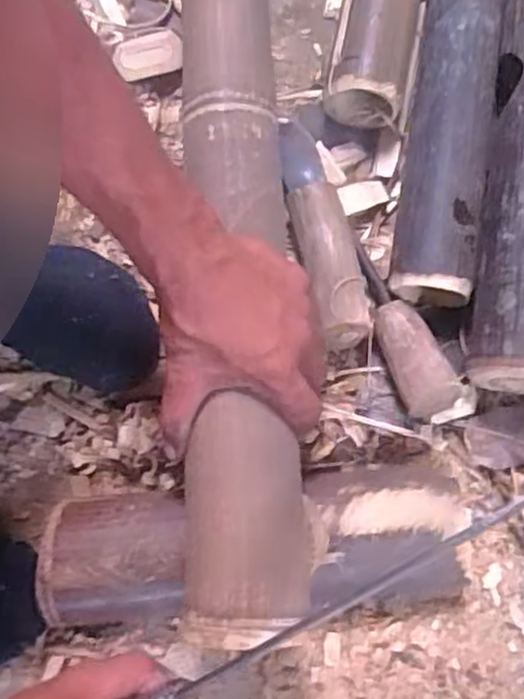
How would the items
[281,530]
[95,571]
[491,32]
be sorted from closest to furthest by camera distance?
[281,530], [95,571], [491,32]

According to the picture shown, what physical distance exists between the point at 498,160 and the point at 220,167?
0.208 meters

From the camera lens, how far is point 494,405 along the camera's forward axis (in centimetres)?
52.8

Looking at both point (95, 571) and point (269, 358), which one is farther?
point (95, 571)

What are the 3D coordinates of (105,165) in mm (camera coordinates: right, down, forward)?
(-85, -100, 379)

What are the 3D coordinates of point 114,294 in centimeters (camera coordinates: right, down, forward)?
(-11.4, -4.4, 55.2)

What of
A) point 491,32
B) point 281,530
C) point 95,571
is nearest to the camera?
point 281,530

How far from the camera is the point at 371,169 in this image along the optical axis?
0.572 m

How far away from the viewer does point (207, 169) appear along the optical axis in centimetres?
49.5

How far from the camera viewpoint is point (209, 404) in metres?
0.446

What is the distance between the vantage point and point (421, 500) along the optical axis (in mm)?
476

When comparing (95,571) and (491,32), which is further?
(491,32)

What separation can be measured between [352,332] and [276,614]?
196mm

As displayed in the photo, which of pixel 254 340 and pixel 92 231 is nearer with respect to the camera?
pixel 254 340

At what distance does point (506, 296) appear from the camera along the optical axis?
1.572 ft

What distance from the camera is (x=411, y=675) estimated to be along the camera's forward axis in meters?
0.501

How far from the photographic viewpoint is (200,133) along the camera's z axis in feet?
1.660

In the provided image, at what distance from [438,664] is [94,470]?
0.277 m

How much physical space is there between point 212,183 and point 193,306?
0.110 m

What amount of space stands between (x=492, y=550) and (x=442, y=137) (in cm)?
30.1

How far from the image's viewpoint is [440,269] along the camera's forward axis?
0.497m

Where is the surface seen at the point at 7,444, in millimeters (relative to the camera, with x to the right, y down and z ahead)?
(-193, 69, 561)

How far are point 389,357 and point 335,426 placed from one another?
0.066 meters
